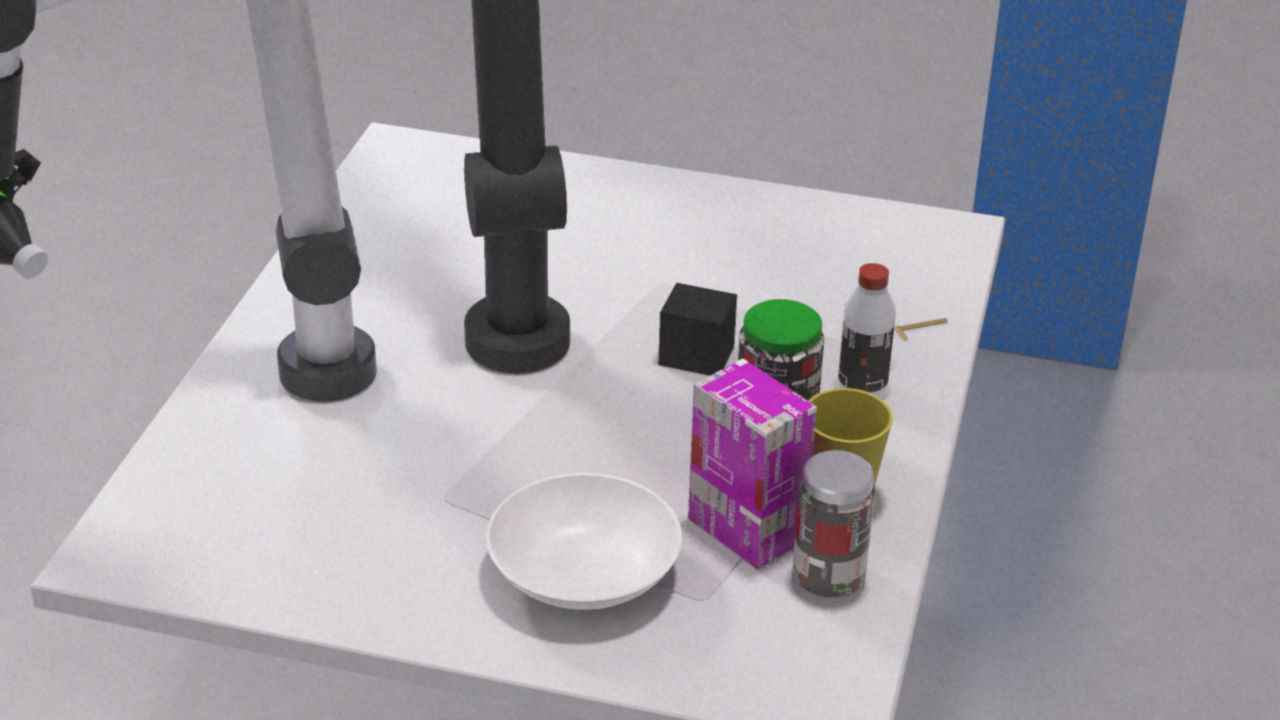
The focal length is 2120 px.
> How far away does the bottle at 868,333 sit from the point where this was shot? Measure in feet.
6.9 ft.
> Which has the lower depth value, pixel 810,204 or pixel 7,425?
Pixel 810,204.
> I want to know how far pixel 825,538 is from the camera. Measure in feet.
6.2 ft.
